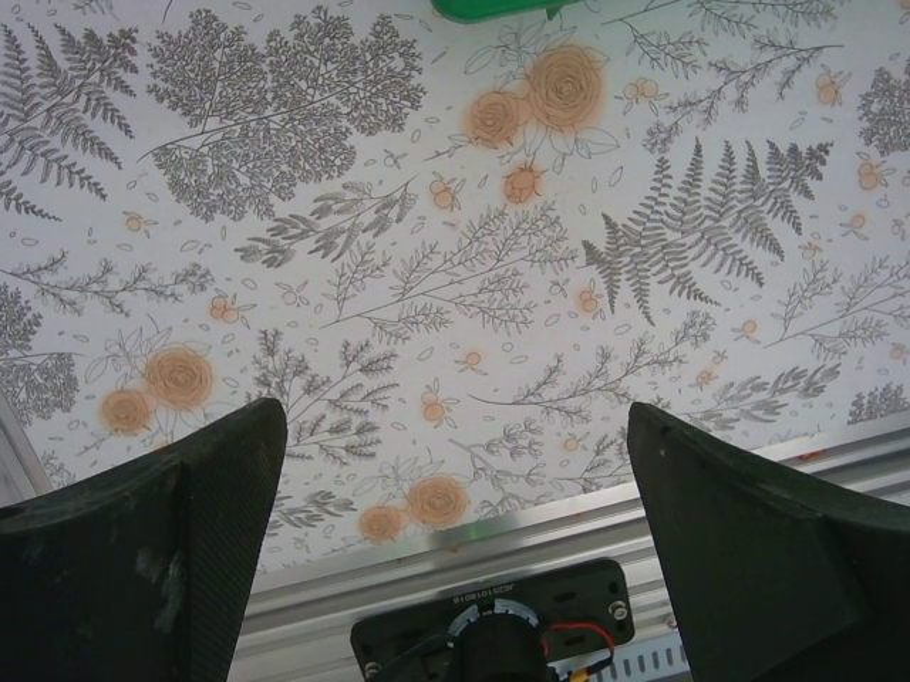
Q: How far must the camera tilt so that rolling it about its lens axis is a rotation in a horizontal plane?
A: 17 degrees
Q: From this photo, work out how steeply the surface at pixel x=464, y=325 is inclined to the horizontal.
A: 0 degrees
